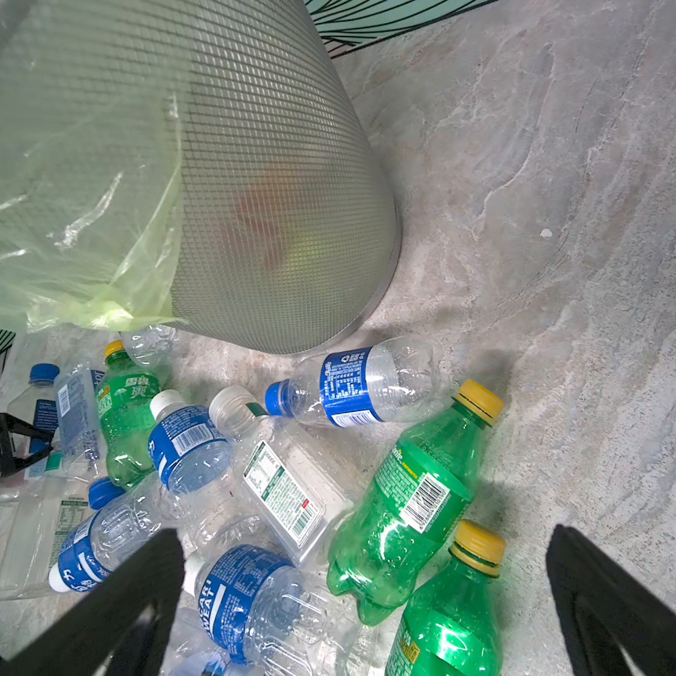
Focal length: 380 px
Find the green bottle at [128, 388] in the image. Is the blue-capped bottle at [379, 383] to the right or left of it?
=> right
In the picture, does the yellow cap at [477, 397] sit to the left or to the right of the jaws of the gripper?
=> right
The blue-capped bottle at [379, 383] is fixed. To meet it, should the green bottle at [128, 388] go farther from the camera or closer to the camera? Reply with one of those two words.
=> closer
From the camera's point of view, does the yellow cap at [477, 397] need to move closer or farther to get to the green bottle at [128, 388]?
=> farther
